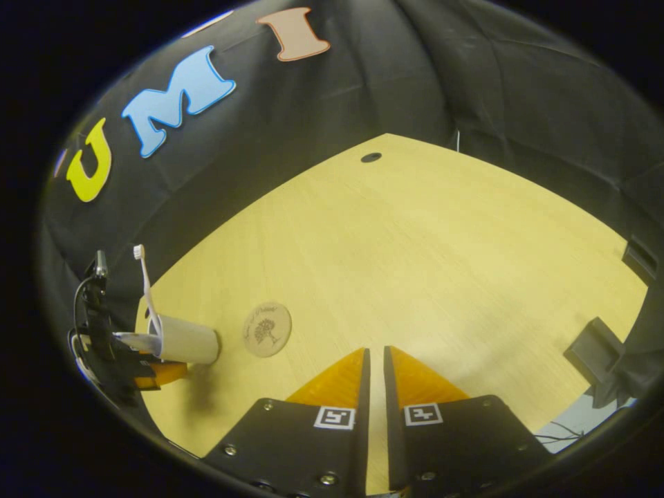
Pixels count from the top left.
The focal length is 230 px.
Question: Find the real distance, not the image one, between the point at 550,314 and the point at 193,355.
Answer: 0.437 m.

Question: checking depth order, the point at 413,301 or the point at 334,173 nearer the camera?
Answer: The point at 413,301.

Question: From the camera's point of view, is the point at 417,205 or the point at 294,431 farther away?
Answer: The point at 417,205.

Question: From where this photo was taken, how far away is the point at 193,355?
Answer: 0.249 m.

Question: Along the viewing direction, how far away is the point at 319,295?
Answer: 0.287 m.

